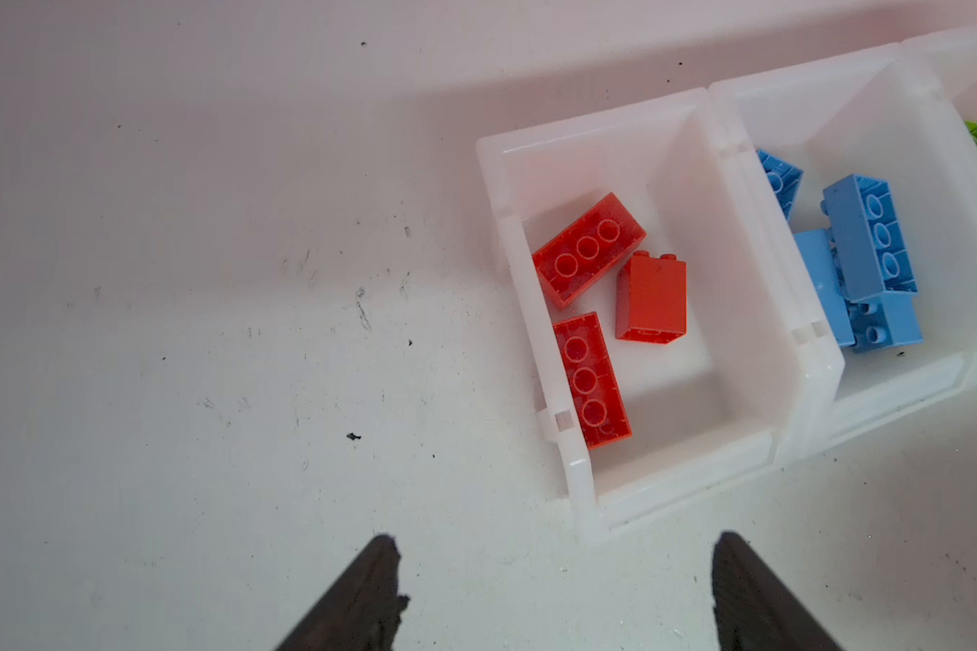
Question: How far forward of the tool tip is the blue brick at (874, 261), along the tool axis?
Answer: Around 16.8 cm to go.

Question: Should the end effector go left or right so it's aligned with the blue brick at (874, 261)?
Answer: The blue brick at (874, 261)? right.

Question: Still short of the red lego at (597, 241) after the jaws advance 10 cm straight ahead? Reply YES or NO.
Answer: YES.

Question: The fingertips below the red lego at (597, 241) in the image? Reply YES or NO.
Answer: YES.

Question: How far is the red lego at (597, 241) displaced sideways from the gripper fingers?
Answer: Best guess: 2.7 cm to the right.

